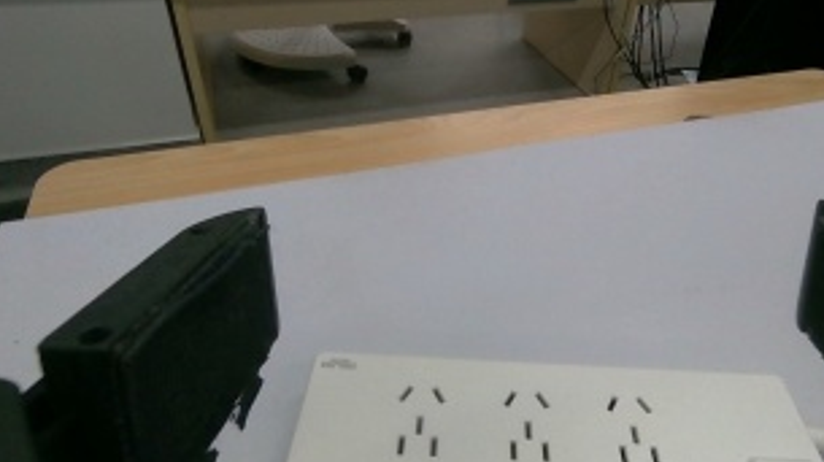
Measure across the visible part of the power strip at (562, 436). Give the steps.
Real span: about 21.1 cm
Endpoints: (295, 436), (806, 436)
Apparent span = 806 - 295 = 511 px
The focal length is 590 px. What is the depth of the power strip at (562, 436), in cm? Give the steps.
Depth = focal length * real span / apparent span = 590 * 21.1 / 511 = 24.4 cm
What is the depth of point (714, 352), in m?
0.310
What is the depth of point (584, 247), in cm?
37.0
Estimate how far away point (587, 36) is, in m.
1.806
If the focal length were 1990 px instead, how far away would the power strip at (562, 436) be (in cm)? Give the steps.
Depth = focal length * real span / apparent span = 1990 * 21.1 / 511 = 82.2 cm
